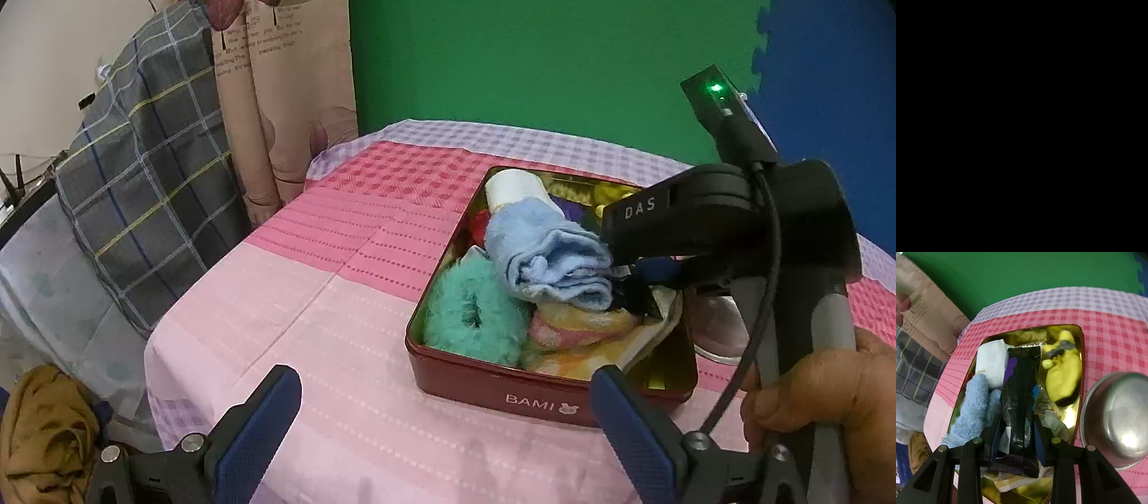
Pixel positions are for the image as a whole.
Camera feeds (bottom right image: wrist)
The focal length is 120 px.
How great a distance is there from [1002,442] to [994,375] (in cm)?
8.6

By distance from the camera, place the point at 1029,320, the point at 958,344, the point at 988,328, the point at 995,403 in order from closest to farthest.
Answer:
1. the point at 995,403
2. the point at 1029,320
3. the point at 988,328
4. the point at 958,344

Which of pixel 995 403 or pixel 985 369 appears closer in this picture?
pixel 995 403

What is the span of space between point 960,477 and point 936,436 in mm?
305

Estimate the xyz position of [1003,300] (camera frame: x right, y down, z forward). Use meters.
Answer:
(-0.065, -0.297, 0.386)

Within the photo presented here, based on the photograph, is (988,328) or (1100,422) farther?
(988,328)

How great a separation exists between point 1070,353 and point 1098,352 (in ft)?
0.213

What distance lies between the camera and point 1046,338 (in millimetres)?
169

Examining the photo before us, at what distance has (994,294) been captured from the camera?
0.385 metres

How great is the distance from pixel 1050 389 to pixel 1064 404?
28mm

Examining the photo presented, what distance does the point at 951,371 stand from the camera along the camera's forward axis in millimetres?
328

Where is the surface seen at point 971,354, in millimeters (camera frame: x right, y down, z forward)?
(-139, -68, 307)

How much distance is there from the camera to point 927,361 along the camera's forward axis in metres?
0.595

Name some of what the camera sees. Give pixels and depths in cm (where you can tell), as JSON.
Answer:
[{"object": "upturned steel bowl", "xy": [1125, 418]}, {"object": "blue cloth", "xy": [976, 407], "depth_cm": 11.6}, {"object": "black packet", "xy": [1021, 387], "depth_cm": 11.4}, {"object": "yellow plush", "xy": [1064, 371], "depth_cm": 12.6}, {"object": "tin", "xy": [1081, 376]}]

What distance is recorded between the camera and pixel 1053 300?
0.257 m

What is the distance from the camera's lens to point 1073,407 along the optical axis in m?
0.131

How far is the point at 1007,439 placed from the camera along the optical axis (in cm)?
8.8

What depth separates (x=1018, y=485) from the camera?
0.258 feet
